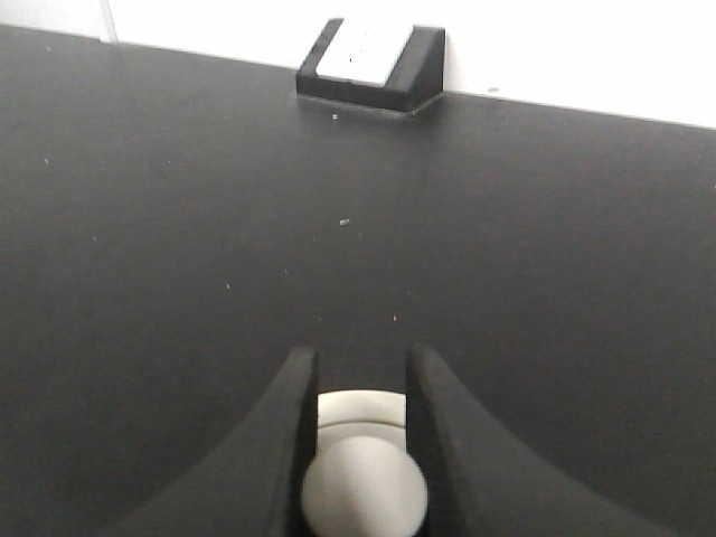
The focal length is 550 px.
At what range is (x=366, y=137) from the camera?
537mm

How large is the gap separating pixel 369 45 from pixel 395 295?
0.379 m

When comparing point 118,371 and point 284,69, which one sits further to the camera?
point 284,69

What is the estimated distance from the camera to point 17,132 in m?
0.573

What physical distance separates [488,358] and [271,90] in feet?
1.597

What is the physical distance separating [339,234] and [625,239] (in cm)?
19.4

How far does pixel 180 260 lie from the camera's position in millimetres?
371

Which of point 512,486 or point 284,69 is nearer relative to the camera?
point 512,486

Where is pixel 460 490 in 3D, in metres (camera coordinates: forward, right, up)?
(0.072, 0.014, -0.031)

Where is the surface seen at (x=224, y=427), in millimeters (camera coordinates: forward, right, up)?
(255, -61, -82)

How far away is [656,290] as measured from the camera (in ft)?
1.080

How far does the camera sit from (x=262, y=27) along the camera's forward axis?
0.741 m

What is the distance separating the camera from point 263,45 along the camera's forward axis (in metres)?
0.754

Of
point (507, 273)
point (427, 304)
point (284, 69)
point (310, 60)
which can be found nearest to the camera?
point (427, 304)

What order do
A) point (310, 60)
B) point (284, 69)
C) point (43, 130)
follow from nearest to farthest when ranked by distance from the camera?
1. point (43, 130)
2. point (310, 60)
3. point (284, 69)

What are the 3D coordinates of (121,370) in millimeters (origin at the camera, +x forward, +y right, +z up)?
(287, -121, -62)

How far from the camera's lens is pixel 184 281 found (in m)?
0.350

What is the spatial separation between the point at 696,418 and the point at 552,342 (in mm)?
71

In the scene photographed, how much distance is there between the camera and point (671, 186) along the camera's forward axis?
433 mm

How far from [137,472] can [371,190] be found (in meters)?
0.273

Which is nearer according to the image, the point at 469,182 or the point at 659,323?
the point at 659,323

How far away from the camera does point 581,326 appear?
305 millimetres

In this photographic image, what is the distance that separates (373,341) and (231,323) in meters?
0.082
